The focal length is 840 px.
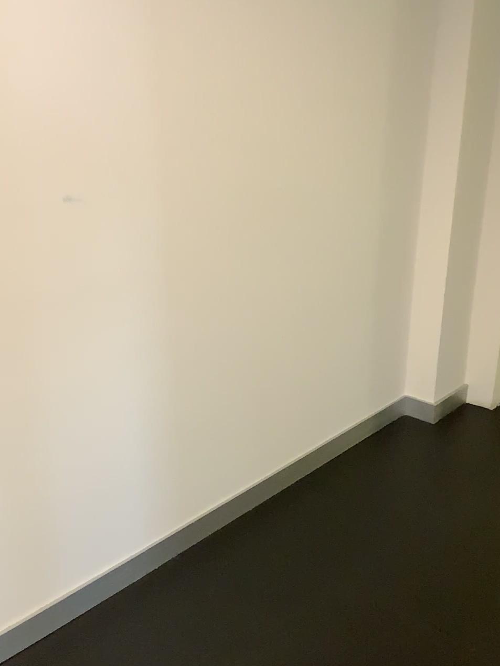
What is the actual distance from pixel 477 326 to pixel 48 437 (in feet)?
6.02

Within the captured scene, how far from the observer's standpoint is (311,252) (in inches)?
102

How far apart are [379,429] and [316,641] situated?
1.19 m

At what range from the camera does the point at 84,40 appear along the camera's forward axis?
1.81 meters

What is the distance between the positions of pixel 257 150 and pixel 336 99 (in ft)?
1.17

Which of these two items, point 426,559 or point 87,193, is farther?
point 426,559

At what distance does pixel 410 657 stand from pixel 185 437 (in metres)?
0.84

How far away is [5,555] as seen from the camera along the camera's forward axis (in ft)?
6.41

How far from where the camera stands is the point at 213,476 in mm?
2476

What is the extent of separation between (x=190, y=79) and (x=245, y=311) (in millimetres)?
665

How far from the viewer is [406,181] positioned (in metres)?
2.88

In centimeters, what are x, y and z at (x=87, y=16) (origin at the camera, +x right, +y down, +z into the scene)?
(-34, -66, 180)

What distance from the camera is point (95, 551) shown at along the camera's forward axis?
2175 millimetres

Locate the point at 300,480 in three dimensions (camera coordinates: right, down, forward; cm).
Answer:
(17, 50, 278)

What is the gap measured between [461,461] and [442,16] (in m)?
1.47

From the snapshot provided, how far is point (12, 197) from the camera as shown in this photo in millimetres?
1763

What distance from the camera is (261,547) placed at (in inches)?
96.2

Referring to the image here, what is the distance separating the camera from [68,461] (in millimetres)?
2038

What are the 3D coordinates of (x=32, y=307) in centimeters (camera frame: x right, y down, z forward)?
(-48, -5, 186)
